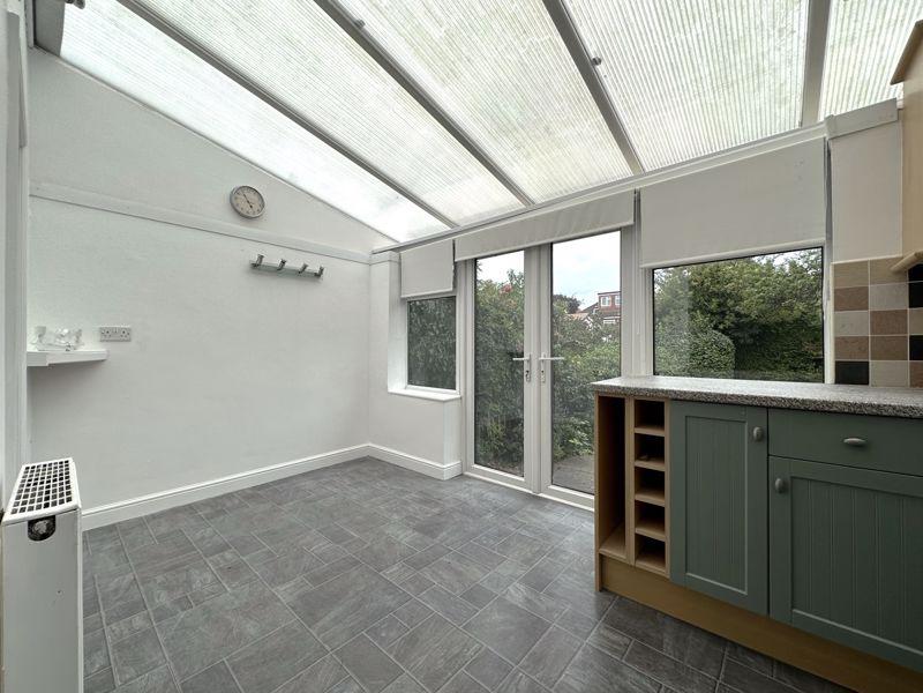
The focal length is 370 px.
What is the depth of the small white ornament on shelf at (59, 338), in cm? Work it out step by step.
Opposite edges: (32, 337), (82, 340)
Actual size ≈ 31.2 cm
Apparent size = sqrt((82 - 32)^2 + (340 - 337)^2) = 50 px
Distance = focal length * actual size / apparent size = 370 * 31.2 / 50 = 230.9 cm
